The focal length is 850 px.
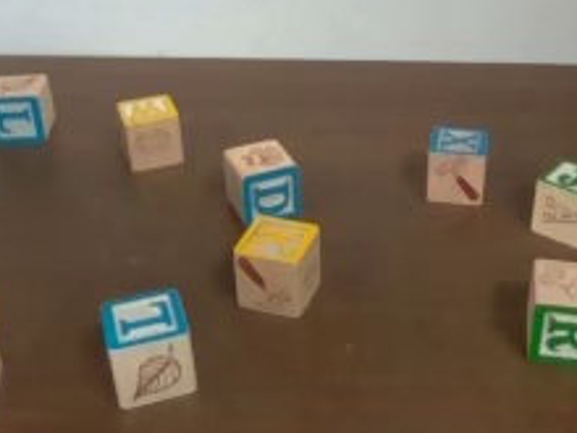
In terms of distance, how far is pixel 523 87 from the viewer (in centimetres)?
57.9

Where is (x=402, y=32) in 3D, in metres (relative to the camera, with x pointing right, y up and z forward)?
(0.084, 0.134, 0.609)

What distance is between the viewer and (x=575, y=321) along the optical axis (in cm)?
33.8

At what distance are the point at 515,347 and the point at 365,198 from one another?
13.6 cm

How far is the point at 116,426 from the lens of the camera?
339 mm

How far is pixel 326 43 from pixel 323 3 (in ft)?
0.10

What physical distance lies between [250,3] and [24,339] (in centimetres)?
31.6

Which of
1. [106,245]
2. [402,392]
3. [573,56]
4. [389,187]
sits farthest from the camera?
[573,56]

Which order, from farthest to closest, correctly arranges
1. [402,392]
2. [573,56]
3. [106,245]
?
[573,56] > [106,245] > [402,392]

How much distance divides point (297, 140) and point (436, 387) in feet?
0.73

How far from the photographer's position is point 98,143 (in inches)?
20.93

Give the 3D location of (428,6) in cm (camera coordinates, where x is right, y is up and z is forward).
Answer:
(10.1, 15.0, 59.5)

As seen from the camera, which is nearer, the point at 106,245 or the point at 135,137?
the point at 106,245

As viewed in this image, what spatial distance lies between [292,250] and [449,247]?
9.4 cm

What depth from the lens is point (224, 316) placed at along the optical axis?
38.9 centimetres

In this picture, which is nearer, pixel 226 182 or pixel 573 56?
pixel 226 182

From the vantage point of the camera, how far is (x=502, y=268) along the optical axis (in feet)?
1.34

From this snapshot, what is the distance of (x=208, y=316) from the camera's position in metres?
0.39

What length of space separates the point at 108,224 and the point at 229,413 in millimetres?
153

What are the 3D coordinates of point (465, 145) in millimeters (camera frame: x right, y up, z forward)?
(95, 38, 444)

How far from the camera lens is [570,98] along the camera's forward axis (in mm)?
564

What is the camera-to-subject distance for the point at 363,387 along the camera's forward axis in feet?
1.14
